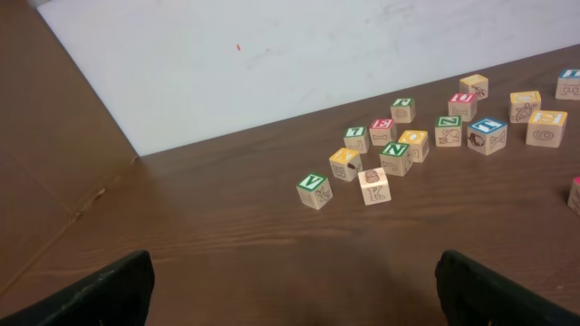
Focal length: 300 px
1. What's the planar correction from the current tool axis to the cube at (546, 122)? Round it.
The sideways and vertical offset from the gripper's axis to the cube at (546, 122) is 0.28 m right and 0.03 m down.
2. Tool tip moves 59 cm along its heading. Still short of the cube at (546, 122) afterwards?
no
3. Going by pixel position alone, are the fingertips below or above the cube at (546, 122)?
In the frame, the fingertips are below the cube at (546, 122).
